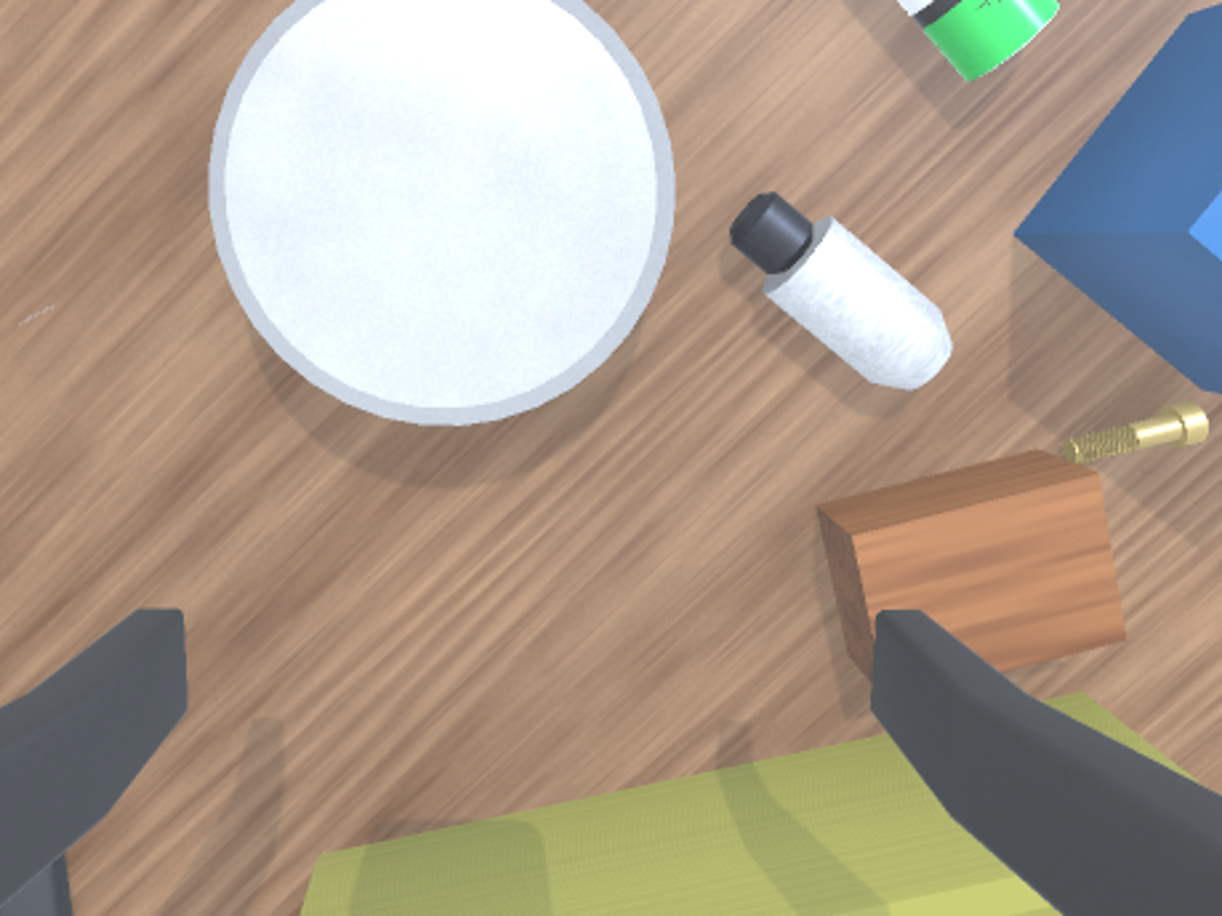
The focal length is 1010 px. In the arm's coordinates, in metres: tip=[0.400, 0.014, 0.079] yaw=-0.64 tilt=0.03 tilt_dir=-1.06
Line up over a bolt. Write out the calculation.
Bolt: at (1138, 435)
Spot straight below the gripper: (520, 502)
Gap right in the image ≈ 0.135 m
Gap up in the image ≈ 0.017 m
Image right, in the arm's axes = (cos(yaw), sin(yaw)) = (cos(-0.64), sin(-0.64)) = (0.802, -0.597)
Image up, in the arm's axes = (-sin(yaw), cos(yaw)) = (0.597, 0.802)
Move = gap right × image right + gap up × image up = 0.135 × (0.802, -0.597) + 0.017 × (0.597, 0.802) = (0.118, -0.067) m
New position = tip + move = (0.400, 0.014) + (0.118, -0.067) = (0.518, -0.053) m
Distance to move = √(0.118² + (-0.067)²) = 0.136 m
Already lined up (within 0.02 m)? 0.136 ≥ 0.02, so no
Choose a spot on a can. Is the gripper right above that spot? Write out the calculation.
Can: at (443, 187)
Spot straight below the gripper: (520, 502)
Gap right in the image ≈ -0.015 m
Gap up in the image ≈ 0.066 m
Image right, in the arm's axes = (cos(yaw), sin(yaw)) = (cos(-0.64), sin(-0.64)) = (0.802, -0.597)
Image up, in the arm's axes = (-sin(yaw), cos(yaw)) = (0.597, 0.802)
Move = gap right × image right + gap up × image up = -0.015 × (0.802, -0.597) + 0.066 × (0.597, 0.802) = (0.027, 0.062) m
New position = tip + move = (0.400, 0.014) + (0.027, 0.062) = (0.427, 0.076) m
Distance to move = √(0.027² + 0.062²) = 0.068 m
Lined up (within 0.02 m)? 0.068 ≥ 0.02, so no
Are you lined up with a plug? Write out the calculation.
Plug: at (842, 294)
Spot straight below the gripper: (520, 502)
Gap right in the image ≈ 0.063 m
Gap up in the image ≈ 0.047 m
Image right, in the arm's axes = (cos(yaw), sin(yaw)) = (cos(-0.64), sin(-0.64)) = (0.802, -0.597)
Image up, in the arm's axes = (-sin(yaw), cos(yaw)) = (0.597, 0.802)
Move = gap right × image right + gap up × image up = 0.063 × (0.802, -0.597) + 0.047 × (0.597, 0.802) = (0.079, 0.000) m
New position = tip + move = (0.400, 0.014) + (0.079, 0.000) = (0.479, 0.014) m
Distance to move = √(0.079² + 0.000²) = 0.079 m
Lined up (within 0.02 m)? 0.079 ≥ 0.02, so no
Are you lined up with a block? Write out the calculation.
Block: at (981, 560)
Spot straight below the gripper: (520, 502)
Gap right in the image ≈ 0.094 m
Gap up in the image ≈ -0.006 m
Image right, in the arm's axes = (cos(yaw), sin(yaw)) = (cos(-0.64), sin(-0.64)) = (0.802, -0.597)
Image up, in the arm's axes = (-sin(yaw), cos(yaw)) = (0.597, 0.802)
Move = gap right × image right + gap up × image up = 0.094 × (0.802, -0.597) + (-0.006) × (0.597, 0.802) = (0.072, -0.061) m
New position = tip + move = (0.400, 0.014) + (0.072, -0.061) = (0.472, -0.047) m
Distance to move = √(0.072² + (-0.061)²) = 0.094 m
Lined up (within 0.02 m)? 0.094 ≥ 0.02, so no
